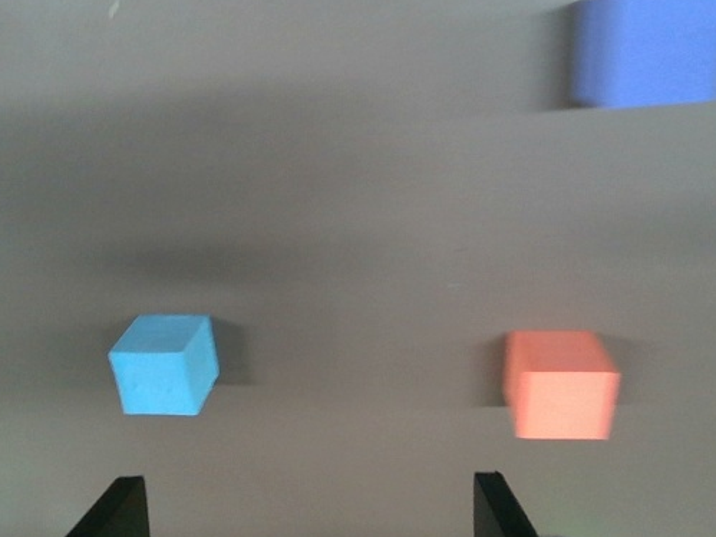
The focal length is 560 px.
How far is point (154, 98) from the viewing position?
395mm

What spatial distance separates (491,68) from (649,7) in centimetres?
9.6

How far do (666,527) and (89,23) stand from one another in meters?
0.641

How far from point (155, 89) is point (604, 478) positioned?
49.5 cm

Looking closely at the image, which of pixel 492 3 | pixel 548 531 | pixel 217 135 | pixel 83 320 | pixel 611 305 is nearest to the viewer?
pixel 492 3

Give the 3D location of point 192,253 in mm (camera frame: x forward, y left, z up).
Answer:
(442, 132, 12)

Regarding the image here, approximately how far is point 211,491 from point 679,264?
0.466 meters

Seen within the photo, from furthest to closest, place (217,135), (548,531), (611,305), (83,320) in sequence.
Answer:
(548,531) > (83,320) > (611,305) > (217,135)

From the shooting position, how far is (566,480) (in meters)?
0.502

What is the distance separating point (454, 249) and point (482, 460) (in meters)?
0.208

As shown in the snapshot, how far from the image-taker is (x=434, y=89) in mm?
377

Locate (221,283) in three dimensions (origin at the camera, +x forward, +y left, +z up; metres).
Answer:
(0.451, 0.111, -0.012)

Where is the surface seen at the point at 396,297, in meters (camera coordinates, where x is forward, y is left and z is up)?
(0.442, -0.031, -0.024)

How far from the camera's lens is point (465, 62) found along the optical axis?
36.8cm

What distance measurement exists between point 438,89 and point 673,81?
13.9cm

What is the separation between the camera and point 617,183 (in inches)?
15.41

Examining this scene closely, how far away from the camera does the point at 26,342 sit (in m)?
0.491

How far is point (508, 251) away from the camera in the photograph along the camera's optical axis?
0.419 m

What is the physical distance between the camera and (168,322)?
45.7 cm

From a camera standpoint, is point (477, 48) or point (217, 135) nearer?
point (477, 48)

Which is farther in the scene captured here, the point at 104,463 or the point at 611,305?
the point at 104,463

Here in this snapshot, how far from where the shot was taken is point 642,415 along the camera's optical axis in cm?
46.7

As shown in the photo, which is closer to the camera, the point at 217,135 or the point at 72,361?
the point at 217,135
